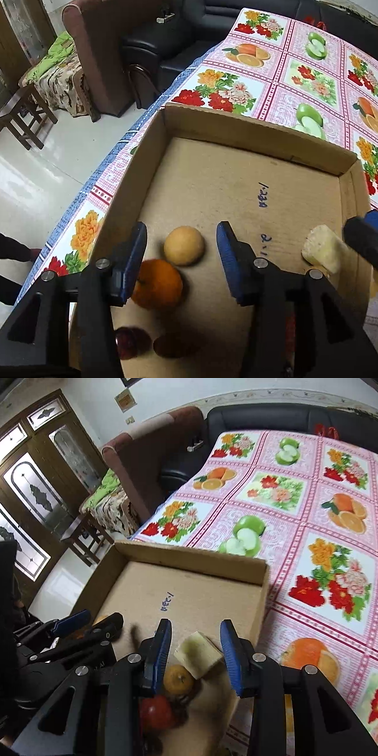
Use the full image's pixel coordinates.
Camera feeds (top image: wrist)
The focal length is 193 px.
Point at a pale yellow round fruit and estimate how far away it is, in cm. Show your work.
Location: (185, 245)
Edges: (162, 248), (205, 244)
Span in the image = sqrt((205 - 162)**2 + (248 - 244)**2) = 43 px
True span ~ 2.9 cm
Depth = focal length * true span / span in the image = 193 * 2.9 / 43 = 13.0 cm
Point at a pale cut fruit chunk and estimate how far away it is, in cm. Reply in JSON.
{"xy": [324, 250], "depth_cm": 10.3}
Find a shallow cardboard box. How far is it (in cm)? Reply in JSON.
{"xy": [253, 125], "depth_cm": 15.0}
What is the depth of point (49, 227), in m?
1.002
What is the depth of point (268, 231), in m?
0.139
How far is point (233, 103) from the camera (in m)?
0.215
